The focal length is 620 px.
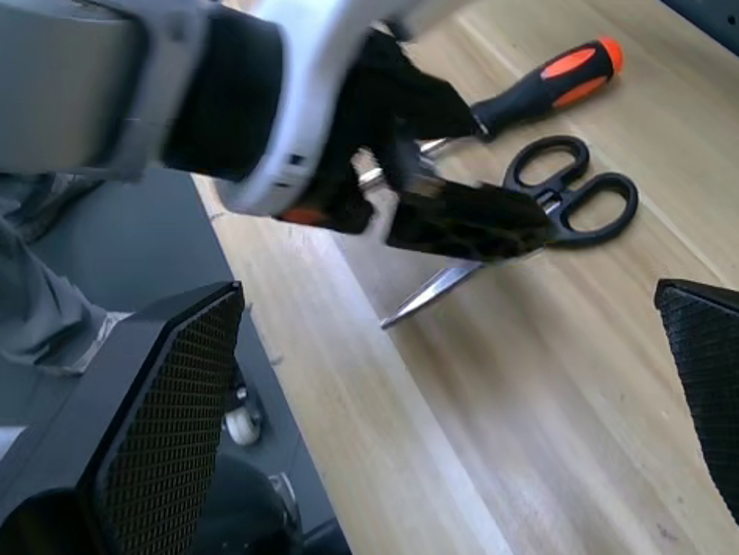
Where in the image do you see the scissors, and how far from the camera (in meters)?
(577, 194), 0.294 meters

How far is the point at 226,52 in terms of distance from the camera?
0.16 meters

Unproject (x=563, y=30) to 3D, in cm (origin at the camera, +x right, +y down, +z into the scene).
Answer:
(11.6, -14.8, 35.6)

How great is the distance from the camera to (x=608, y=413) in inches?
9.81

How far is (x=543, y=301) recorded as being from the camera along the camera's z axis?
278mm

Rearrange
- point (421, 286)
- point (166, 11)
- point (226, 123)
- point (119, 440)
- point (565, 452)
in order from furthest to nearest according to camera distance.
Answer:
point (421, 286)
point (565, 452)
point (226, 123)
point (166, 11)
point (119, 440)

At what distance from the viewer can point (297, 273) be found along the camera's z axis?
0.32m

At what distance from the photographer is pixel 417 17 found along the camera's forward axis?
156 millimetres

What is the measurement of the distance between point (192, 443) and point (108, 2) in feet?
0.33

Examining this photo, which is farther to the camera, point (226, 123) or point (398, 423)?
point (398, 423)

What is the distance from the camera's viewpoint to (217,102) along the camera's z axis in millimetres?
159

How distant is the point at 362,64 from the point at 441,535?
0.18 m

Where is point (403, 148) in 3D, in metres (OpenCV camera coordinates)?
(0.011, -0.040, 0.189)

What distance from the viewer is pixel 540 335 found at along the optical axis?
27.1 cm

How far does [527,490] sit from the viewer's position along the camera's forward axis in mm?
243

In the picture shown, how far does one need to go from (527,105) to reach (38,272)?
2.945 ft

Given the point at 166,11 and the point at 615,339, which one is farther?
the point at 615,339

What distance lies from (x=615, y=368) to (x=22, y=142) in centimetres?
22.7
